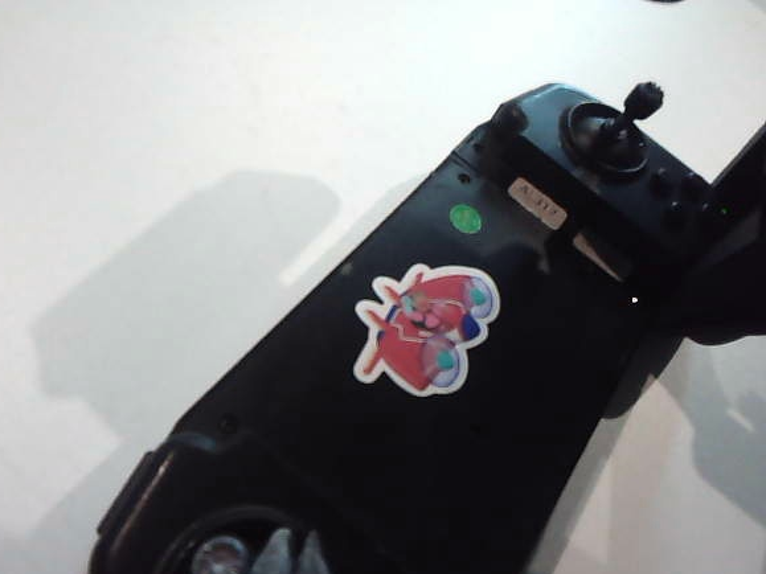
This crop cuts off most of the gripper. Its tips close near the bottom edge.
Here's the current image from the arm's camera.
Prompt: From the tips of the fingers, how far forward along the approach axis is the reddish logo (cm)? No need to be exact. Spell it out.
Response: Eight centimetres

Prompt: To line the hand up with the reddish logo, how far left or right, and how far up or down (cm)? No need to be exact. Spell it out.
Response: Right three centimetres, up zero centimetres

